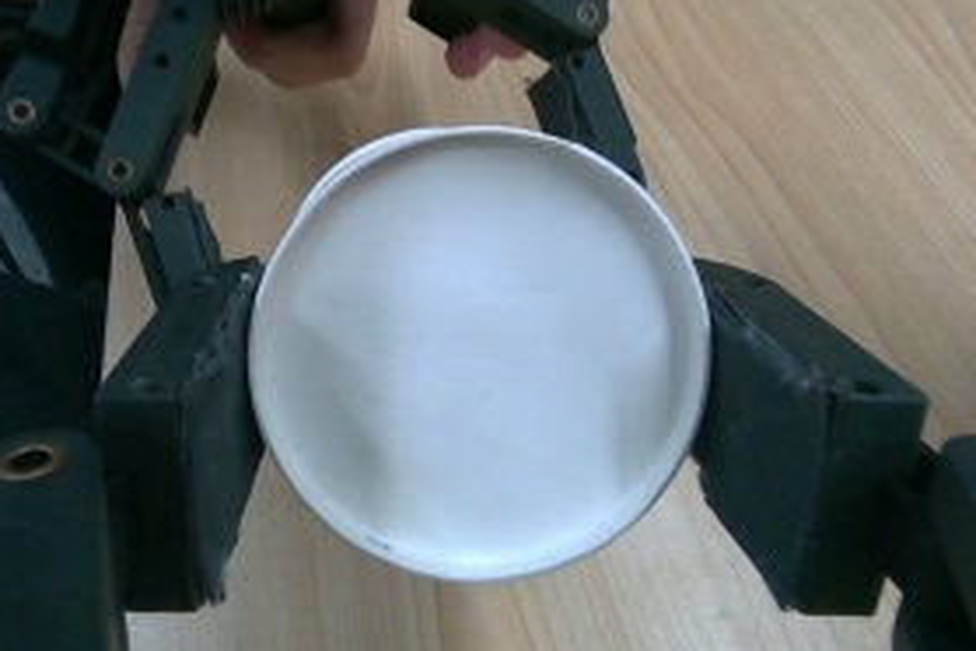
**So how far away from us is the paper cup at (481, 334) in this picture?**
Approximately 3.5 inches.

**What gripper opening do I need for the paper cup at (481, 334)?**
Approximately 2.1 inches.

